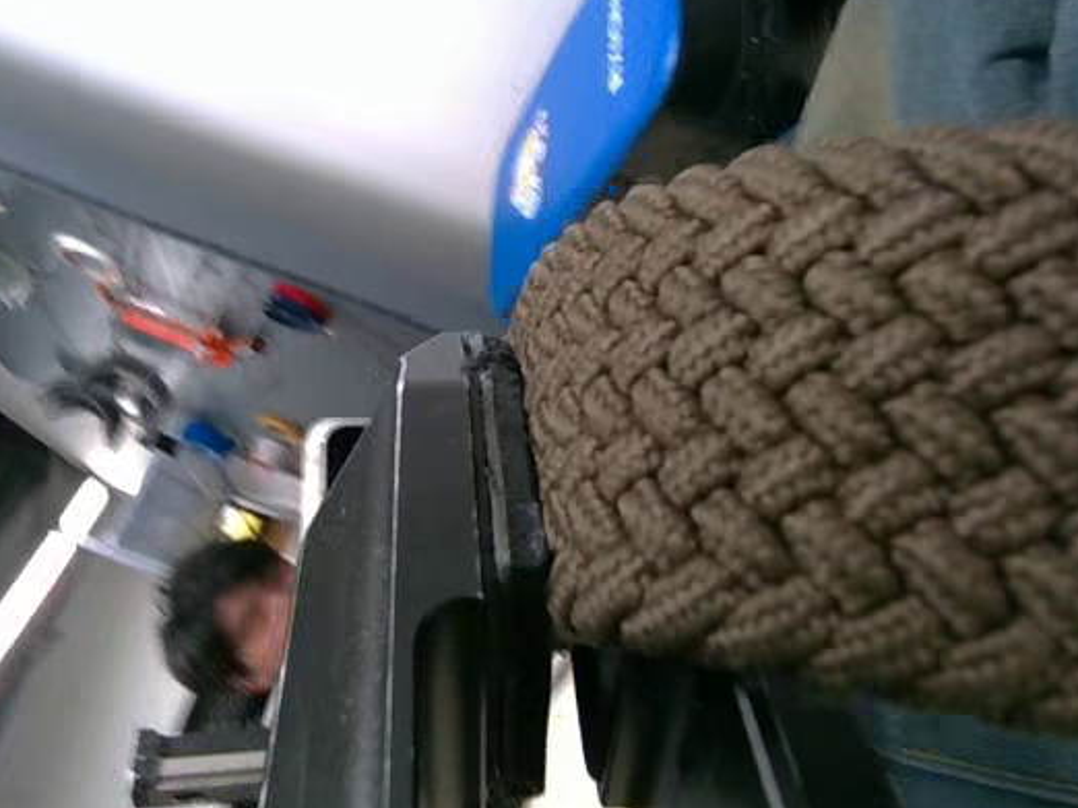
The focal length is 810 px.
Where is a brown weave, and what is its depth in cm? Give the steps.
Position in the image: (833, 377)
Opposite edges: (825, 147), (825, 682)
Span in pixels = 682 - 147 = 535 px
True span ≈ 3.9 cm
Distance = focal length * true span / span in pixels = 810 * 3.9 / 535 = 5.9 cm
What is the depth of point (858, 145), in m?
0.060
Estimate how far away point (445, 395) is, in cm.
7.2
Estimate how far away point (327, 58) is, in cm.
82.4
